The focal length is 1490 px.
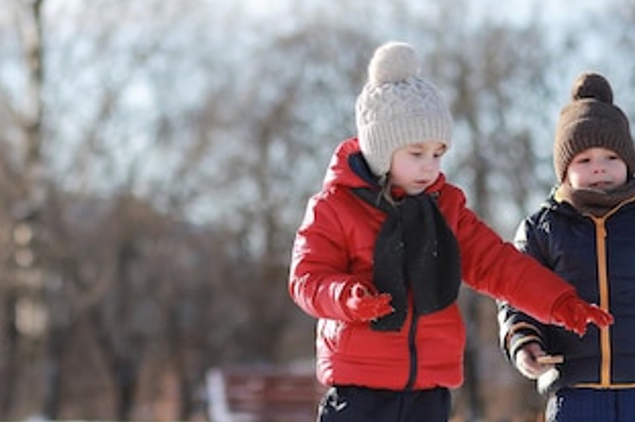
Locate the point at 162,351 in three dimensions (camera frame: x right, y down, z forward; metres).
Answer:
(-3.82, 3.47, 36.43)

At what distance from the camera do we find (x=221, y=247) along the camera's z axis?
34.5m

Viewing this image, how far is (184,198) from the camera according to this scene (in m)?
31.2

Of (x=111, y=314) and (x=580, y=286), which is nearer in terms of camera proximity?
(x=580, y=286)

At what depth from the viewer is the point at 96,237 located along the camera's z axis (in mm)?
32218

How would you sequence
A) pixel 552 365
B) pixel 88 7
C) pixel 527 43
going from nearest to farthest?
pixel 552 365
pixel 88 7
pixel 527 43

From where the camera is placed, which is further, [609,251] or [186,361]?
[186,361]

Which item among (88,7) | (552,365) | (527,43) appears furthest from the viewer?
(527,43)

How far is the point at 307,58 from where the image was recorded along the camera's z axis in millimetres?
33017

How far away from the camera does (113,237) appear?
32305 mm

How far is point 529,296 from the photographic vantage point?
16.5ft

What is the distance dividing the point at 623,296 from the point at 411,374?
2.50 ft

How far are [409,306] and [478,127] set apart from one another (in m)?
27.0

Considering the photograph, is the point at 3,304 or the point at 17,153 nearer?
the point at 17,153

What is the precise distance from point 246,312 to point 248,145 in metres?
5.15

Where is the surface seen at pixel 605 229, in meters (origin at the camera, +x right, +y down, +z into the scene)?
(0.99, 0.06, 5.20)

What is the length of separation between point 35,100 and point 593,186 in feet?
72.1

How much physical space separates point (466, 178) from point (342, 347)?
1057 inches

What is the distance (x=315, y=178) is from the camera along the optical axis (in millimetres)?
33388

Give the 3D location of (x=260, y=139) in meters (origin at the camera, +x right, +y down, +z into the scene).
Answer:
(-1.26, -1.57, 32.84)

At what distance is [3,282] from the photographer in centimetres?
3055

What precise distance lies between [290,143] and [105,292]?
17.9 ft

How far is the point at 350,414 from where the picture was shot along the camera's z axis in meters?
5.07
